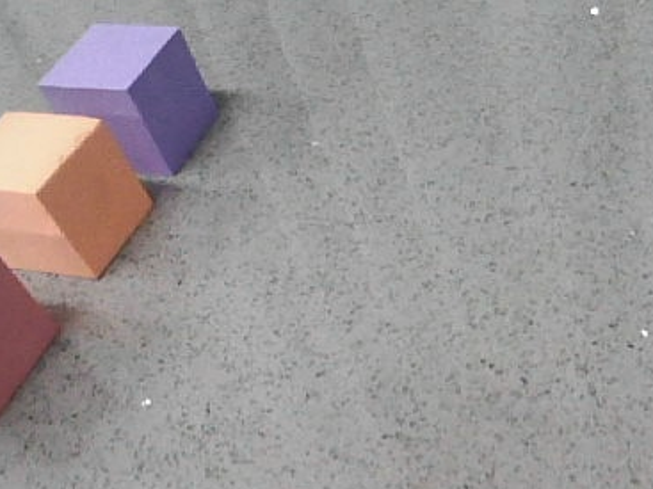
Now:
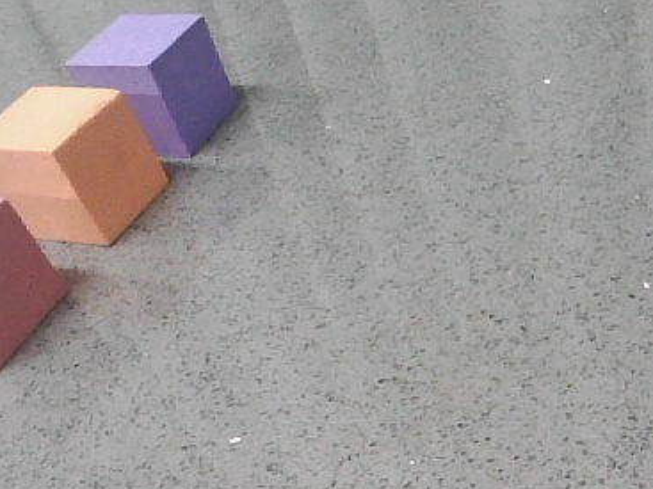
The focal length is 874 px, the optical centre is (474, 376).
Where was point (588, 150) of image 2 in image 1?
[581, 177]
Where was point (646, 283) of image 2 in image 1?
[645, 331]
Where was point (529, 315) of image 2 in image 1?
[529, 365]
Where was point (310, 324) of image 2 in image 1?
[310, 372]
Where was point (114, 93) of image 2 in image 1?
[93, 122]
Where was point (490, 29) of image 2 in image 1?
[476, 30]
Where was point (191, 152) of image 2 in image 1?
[173, 170]
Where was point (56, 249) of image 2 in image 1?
[42, 282]
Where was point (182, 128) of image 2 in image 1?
[164, 150]
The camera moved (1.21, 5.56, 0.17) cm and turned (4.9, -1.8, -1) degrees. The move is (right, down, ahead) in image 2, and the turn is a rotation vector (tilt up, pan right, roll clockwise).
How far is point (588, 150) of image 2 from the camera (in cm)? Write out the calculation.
Match in image 1: (581, 177)
Lens distortion: small
Corrected for the turn = (581, 177) rotated by (-4.9, 1.8, 1) degrees = (610, 256)
Shift in y = 256 − 150 = 106 px
Pixels from centre = 256 − 376 = -120 px
Depth = (focal length × move down − pixels from centre × move ahead) ÷ shift = (874 × 5.56 − (-120) × 0.17) ÷ 106 = (4859.44 − (-20.4)) ÷ 106 = 4879.84 ÷ 106 = 46.0 cm
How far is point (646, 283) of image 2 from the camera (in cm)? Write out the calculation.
Match in image 1: (645, 331)
Lens distortion: small
Corrected for the turn = (645, 331) rotated by (-4.9, 1.8, 1) degrees = (674, 409)
Shift in y = 409 − 283 = 126 px
Pixels from centre = 409 − 376 = 33 px
Depth = (focal length × move down − pixels from centre × move ahead) ÷ shift = (874 × 5.56 − 33 × 0.17) ÷ 126 = (4859.44 − 5.61) ÷ 126 = 4853.83 ÷ 126 = 38.5 cm
